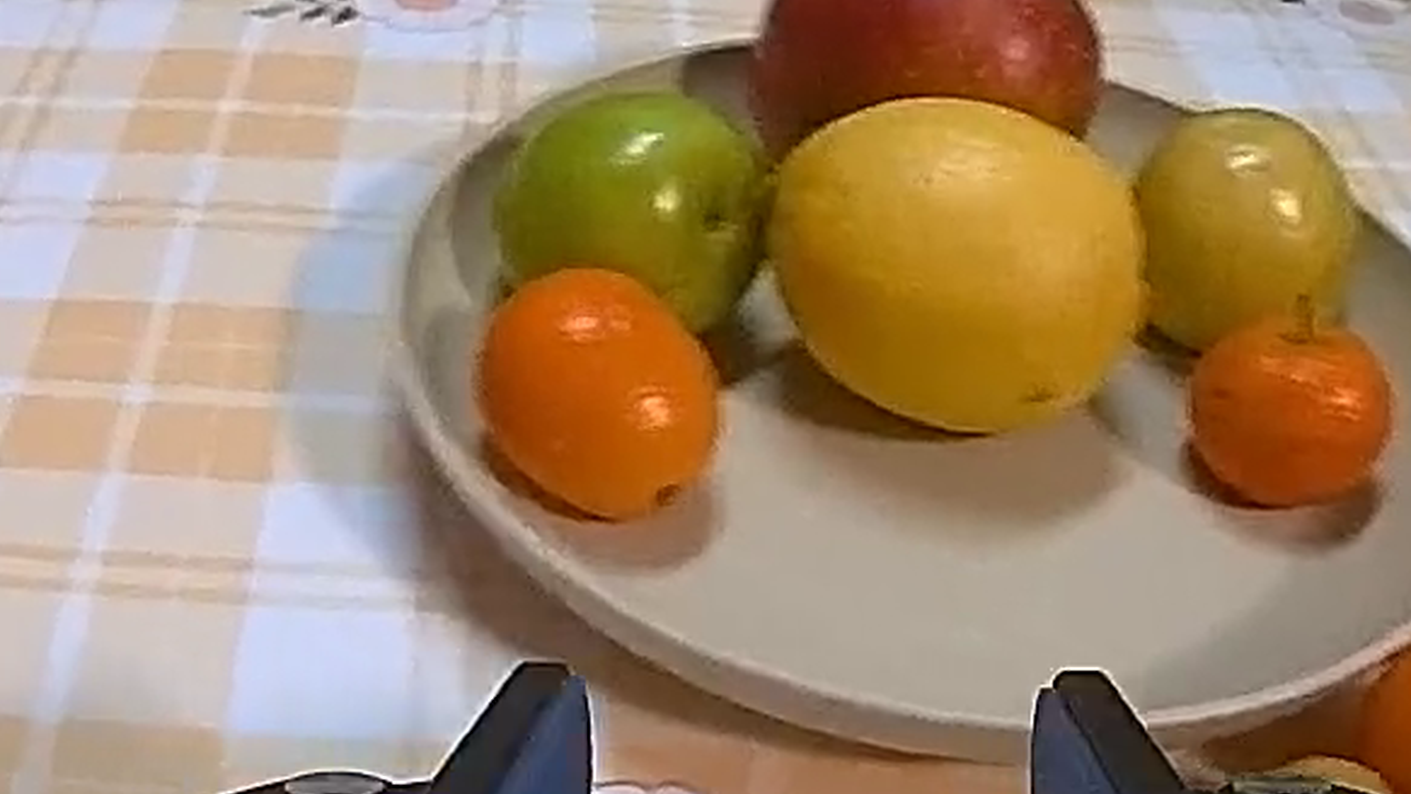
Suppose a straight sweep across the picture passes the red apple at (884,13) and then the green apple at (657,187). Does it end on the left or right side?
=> left
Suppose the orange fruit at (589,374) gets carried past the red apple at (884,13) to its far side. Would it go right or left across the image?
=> right
